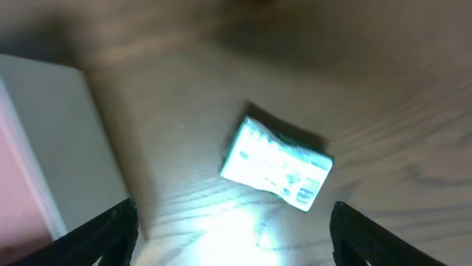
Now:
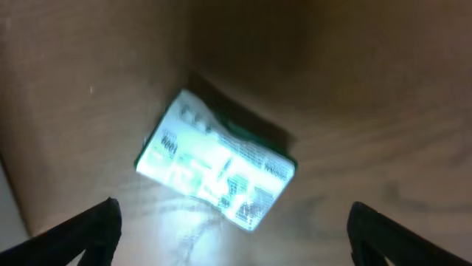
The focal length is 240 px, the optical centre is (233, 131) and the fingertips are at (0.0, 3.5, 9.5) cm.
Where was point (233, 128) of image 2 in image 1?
[284, 139]
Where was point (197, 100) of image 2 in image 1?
[258, 122]
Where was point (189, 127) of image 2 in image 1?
[256, 141]
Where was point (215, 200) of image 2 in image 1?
[279, 191]
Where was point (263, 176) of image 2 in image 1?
[311, 170]
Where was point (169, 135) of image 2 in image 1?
[244, 148]
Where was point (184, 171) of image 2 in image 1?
[255, 172]
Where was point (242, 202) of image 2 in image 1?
[298, 190]
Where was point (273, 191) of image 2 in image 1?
[320, 179]
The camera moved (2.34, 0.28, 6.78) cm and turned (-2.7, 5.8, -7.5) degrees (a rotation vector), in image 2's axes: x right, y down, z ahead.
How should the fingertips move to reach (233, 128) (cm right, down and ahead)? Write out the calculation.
In image 1: (284, 139)
Lens distortion: small
With the camera's turn undone = (284, 139) rotated by (2.7, -5.8, 7.5) degrees = (258, 133)
Parallax in x = 258 − 233 = 25 px
Pixels from centre = 258 − 233 = 25 px
Depth = (focal length × move right − pixels from centre × move ahead) ÷ parallax = (240 × 2.34 − 25 × 6.78) ÷ 25 = (561.6 − 169.5) ÷ 25 = 392.1 ÷ 25 = 15.7 cm
Right of the camera = (x − centre x) × depth ÷ focal length = (233 − 233) × 15.7 ÷ 240 = 0.0 cm
Down from the camera = (y − centre y) × depth ÷ focal length = (128 − 131) × 15.7 ÷ 240 = -0.2 cm
From the fingertips = (right, down, depth) − fingertips = (0.0, -0.2, 15.7) − (0.0, 3.5, 9.5) = (0.0, -3.7, 6.2) cm
Between the fingers? no
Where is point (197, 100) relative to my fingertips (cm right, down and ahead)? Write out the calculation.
In image 1: (258, 122)
Lens distortion: small
With the camera's turn undone = (258, 122) rotated by (2.7, -5.8, 7.5) degrees = (235, 113)
Parallax in x = 235 − 197 = 38 px
Pixels from centre = 235 − 233 = 2 px
Depth = (focal length × move right − pixels from centre × move ahead) ÷ parallax = (240 × 2.34 − 2 × 6.78) ÷ 38 = (561.6 − 13.56) ÷ 38 = 548.04 ÷ 38 = 14.4 cm
Right of the camera = (x − centre x) × depth ÷ focal length = (197 − 233) × 14.4 ÷ 240 = -2.2 cm
Down from the camera = (y − centre y) × depth ÷ focal length = (100 − 131) × 14.4 ÷ 240 = -1.9 cm
From the fingertips = (right, down, depth) − fingertips = (-2.2, -1.9, 14.4) − (0.0, 3.5, 9.5) = (-2.2, -5.4, 4.9) cm
Between the fingers? no
